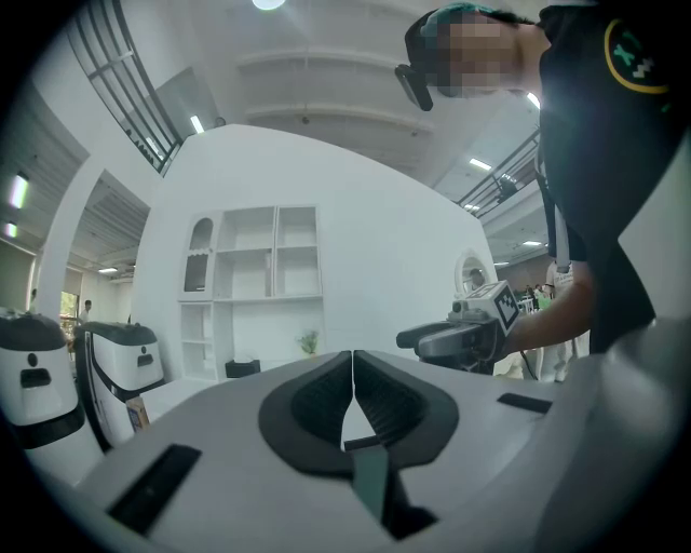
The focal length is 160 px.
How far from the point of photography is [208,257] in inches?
34.93

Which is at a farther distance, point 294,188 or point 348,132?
point 348,132

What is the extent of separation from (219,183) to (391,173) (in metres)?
1.865

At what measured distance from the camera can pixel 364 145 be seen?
13.219 ft

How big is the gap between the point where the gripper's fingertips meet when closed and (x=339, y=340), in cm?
112.5

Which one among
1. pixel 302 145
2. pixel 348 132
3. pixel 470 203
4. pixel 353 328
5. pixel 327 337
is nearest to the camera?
pixel 327 337

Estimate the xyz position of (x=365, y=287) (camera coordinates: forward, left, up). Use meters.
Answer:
(1.288, -0.148, -0.113)

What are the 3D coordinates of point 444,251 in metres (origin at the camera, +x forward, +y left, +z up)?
(1.526, -1.002, 0.232)

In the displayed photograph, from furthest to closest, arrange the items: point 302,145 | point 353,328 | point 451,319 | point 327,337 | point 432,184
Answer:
1. point 432,184
2. point 302,145
3. point 353,328
4. point 327,337
5. point 451,319

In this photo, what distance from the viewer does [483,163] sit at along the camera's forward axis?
421.6cm

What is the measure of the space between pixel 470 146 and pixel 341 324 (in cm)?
668.6

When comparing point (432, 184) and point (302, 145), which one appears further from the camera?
point (432, 184)

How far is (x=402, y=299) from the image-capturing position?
131.4cm

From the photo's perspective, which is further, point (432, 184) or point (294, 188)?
point (432, 184)

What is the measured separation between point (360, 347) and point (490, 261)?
1874mm

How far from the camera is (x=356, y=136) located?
379.1 cm

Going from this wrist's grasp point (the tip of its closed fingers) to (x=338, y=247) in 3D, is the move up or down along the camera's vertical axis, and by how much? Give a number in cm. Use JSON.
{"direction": "up", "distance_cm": 26.6}

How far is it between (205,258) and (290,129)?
4550mm

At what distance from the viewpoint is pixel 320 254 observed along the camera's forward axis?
1.027 metres

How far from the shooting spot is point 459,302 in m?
0.253

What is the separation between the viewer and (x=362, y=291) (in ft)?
4.184

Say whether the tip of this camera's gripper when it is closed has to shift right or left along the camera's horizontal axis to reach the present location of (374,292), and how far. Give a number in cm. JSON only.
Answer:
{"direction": "right", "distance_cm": 21.0}

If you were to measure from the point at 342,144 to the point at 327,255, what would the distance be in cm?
445.4

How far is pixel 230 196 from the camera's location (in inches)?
49.91

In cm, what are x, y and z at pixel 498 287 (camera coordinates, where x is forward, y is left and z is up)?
(19.7, -23.2, -2.2)

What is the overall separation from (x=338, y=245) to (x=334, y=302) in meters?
0.471

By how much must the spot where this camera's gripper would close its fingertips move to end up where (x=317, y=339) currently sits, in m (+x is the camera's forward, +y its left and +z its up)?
(0.977, 0.211, -0.411)
